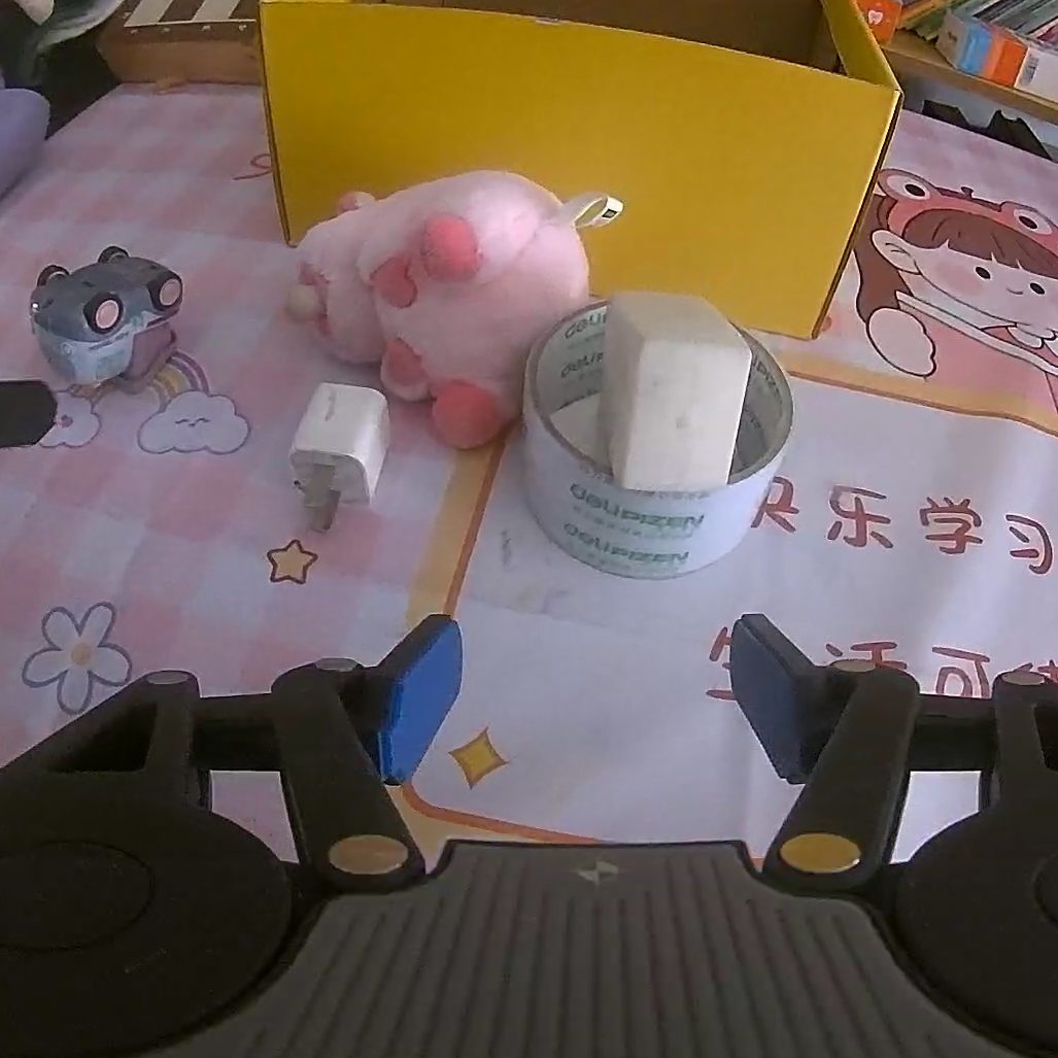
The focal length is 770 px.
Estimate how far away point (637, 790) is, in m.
0.192
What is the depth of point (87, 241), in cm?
32.1
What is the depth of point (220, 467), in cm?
24.4
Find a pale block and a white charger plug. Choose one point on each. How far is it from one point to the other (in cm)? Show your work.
Pale block: pixel (671, 402), depth ≈ 18.6 cm
White charger plug: pixel (338, 448), depth ≈ 22.2 cm
Difference across the image ≈ 9.6 cm
Depth difference = 22.2 − 18.6 = 3.6 cm
Total distance = √(difference across the image² + depth difference²) = √(9.6² + 3.6²) = 10.3 cm
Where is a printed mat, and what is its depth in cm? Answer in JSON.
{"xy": [980, 505], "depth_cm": 27.0}
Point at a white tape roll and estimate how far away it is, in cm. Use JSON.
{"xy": [658, 535], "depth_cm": 21.8}
